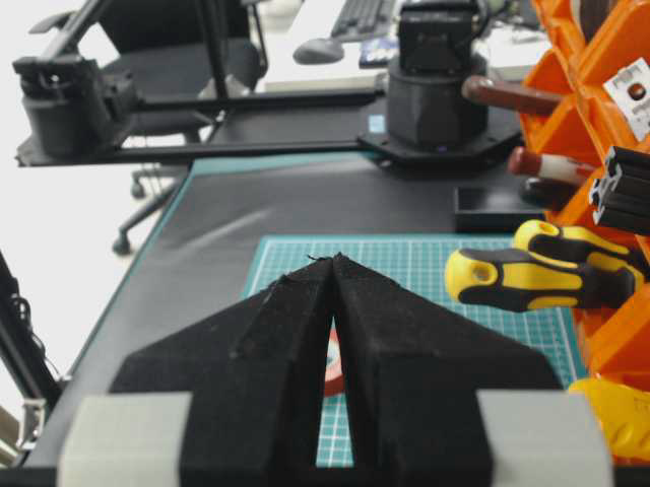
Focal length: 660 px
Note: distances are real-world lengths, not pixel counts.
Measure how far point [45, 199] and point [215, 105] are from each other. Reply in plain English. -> About 144.8 cm, straight-line.
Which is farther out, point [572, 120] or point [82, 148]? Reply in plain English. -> That's point [82, 148].
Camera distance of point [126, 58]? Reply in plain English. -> The depth is 187.5 cm.
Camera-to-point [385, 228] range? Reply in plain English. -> Point [385, 228] sits about 65.3 cm away.
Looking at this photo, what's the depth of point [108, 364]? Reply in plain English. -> I'd say 54.0 cm.
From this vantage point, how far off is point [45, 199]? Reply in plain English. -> I'd estimate 214.9 cm.
